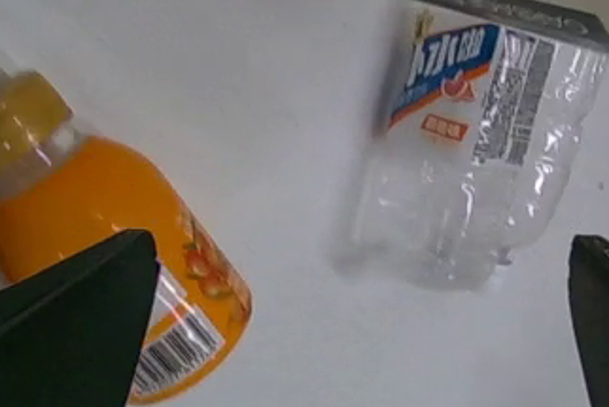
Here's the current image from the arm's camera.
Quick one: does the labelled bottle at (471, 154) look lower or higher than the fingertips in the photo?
higher
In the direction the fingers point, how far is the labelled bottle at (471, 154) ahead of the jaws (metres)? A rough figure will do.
0.16
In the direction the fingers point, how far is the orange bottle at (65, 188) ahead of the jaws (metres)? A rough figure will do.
0.06
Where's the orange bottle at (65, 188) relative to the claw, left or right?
left
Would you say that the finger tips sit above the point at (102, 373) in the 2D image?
yes
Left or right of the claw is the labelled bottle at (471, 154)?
right
